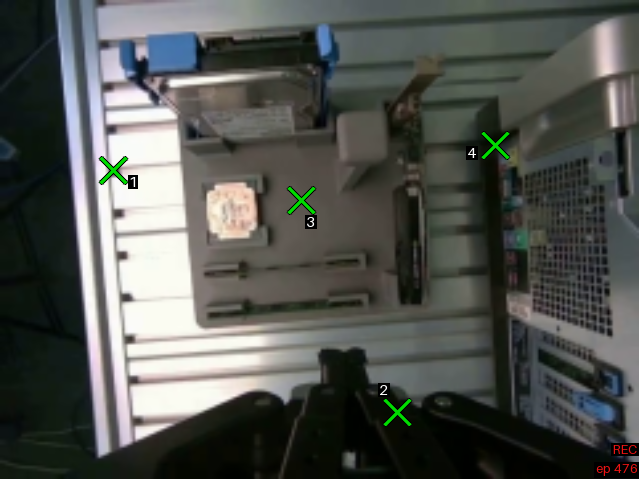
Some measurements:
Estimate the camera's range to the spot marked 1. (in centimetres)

About 36.9 centimetres.

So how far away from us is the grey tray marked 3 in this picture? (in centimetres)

About 36.0 centimetres.

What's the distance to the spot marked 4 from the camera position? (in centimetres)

About 35.2 centimetres.

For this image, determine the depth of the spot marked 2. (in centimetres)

About 9.6 centimetres.

